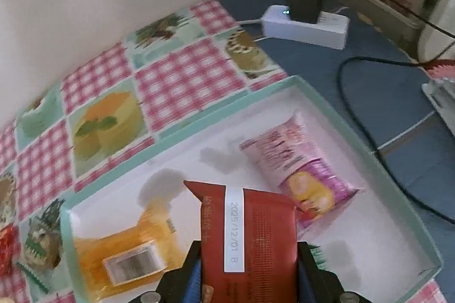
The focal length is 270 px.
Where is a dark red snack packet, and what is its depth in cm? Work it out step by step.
Pixel: (249, 263)
Edges: (201, 262), (296, 259)
Span in the image = sqrt((296 - 201)^2 + (262 - 259)^2) = 95 px
Actual span: about 3.8 cm
Distance = focal length * actual span / span in the image = 270 * 3.8 / 95 = 10.8 cm
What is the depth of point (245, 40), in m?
0.341
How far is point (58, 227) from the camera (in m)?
0.264
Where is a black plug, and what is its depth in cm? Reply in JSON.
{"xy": [305, 19], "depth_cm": 30.1}
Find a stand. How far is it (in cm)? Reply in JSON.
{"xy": [453, 116], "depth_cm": 24.4}
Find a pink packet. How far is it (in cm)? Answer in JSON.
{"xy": [299, 171], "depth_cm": 20.7}
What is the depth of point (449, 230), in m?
0.201
